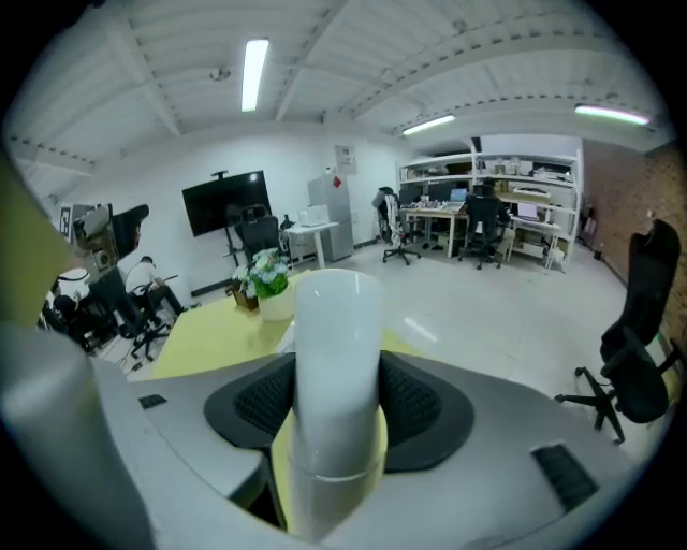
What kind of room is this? An office or workshop
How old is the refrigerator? Can't tell from the photo
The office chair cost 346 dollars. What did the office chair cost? The office chair cost 346 dollars.
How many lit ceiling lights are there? There are three lit ceiling lights.
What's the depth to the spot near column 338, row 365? 8 cm
